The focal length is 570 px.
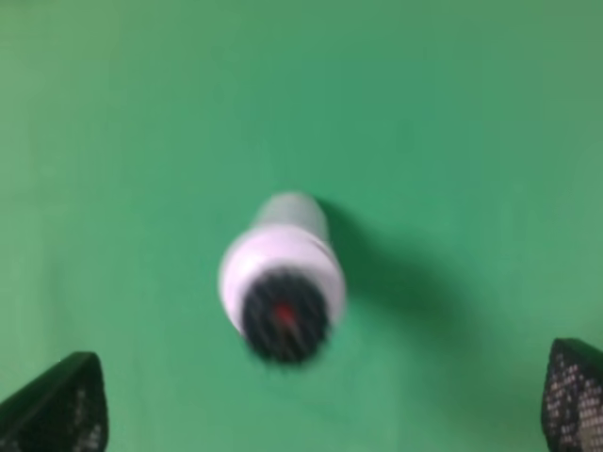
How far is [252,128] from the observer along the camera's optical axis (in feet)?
0.998

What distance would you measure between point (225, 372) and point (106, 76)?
0.169m

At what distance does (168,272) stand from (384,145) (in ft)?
0.442

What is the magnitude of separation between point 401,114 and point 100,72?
15.9 centimetres

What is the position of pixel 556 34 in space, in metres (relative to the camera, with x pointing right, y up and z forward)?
(0.132, 0.101, 0.303)

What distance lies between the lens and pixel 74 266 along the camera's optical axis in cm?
30.9

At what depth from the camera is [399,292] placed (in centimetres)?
31.2

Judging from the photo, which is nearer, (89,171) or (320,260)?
(320,260)

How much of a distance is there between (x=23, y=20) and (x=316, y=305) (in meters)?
0.233

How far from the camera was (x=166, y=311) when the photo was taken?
31.2cm

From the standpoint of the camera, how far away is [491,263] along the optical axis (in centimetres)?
31.2

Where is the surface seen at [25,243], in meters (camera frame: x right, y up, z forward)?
(-0.147, -0.009, 0.308)

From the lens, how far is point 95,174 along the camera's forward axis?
1.001 feet

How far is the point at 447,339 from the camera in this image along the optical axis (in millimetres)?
315

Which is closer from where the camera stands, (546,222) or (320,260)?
(320,260)

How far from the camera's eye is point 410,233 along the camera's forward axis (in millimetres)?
310

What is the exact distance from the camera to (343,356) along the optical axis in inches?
12.39

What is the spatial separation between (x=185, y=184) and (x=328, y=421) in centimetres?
15.1

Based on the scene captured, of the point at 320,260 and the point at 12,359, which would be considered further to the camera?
the point at 12,359

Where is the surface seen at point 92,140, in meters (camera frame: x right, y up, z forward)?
(-0.111, 0.045, 0.304)

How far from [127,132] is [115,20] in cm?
5.7
